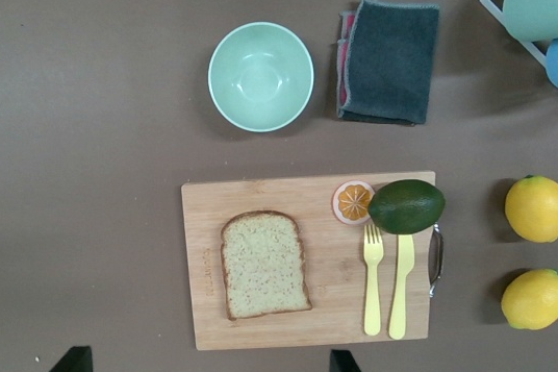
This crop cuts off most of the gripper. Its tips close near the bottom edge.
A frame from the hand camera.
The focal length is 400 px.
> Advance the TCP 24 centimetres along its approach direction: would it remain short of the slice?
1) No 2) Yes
2
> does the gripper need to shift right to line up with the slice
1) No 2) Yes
2
